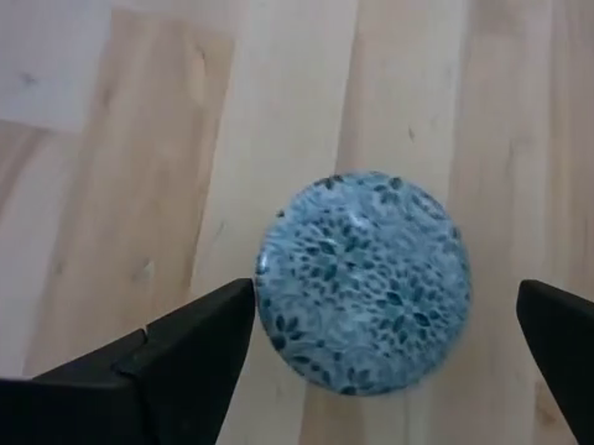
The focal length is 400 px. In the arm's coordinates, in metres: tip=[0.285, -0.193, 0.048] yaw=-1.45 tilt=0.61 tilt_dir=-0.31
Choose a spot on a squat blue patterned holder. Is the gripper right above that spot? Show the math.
Squat blue patterned holder: at (361, 283)
Where the gripper would land: (389, 295)
Offset right in the image ≈ -0.010 m
Offset up in the image ≈ 0.002 m
Image right, in the arm's axes = (cos(yaw), sin(yaw)) = (cos(-1.45), sin(-1.45)) = (0.121, -0.993)
Image up, in the arm's axes = (-sin(yaw), cos(yaw)) = (0.993, 0.121)
Move = offset right * image right + offset up * image up = -0.010 * (0.121, -0.993) + 0.002 * (0.993, 0.121) = (0.001, 0.010) m
New position = tip + move = (0.285, -0.193) + (0.001, 0.010) = (0.286, -0.183) m
Length of the move = sqrt(0.001^2 + 0.010^2) = 0.010 m
Lined up (within 0.02 m)? 0.010 < 0.02, so yes
